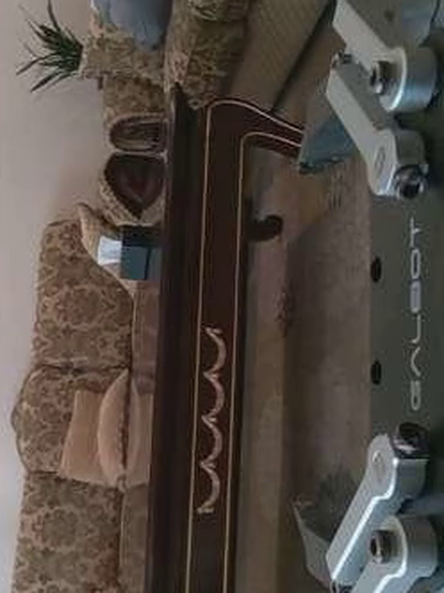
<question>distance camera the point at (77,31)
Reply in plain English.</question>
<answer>It's roughly 418 cm from the lens.</answer>
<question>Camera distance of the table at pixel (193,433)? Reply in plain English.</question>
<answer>169 cm from the camera.</answer>
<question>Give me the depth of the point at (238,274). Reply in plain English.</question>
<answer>I'd say 181 cm.</answer>
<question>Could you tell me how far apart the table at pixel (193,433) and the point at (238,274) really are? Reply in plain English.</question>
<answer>Close to 42 cm.</answer>
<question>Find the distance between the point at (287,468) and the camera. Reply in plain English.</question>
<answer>The point at (287,468) sits about 228 cm away.</answer>
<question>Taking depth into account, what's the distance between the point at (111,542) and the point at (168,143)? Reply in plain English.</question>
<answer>It comes to 208 cm.</answer>
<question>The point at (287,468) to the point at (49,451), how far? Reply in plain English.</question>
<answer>I'd say 156 cm.</answer>
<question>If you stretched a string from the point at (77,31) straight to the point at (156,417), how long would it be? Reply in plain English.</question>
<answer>Approximately 319 cm.</answer>
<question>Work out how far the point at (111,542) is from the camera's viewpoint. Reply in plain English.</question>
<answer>The depth is 318 cm.</answer>
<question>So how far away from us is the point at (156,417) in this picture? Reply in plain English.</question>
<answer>Maybe 166 cm.</answer>
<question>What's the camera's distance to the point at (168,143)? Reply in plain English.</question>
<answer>Roughly 184 cm from the viewpoint.</answer>
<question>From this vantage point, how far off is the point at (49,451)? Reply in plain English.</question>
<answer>Depth: 339 cm.</answer>
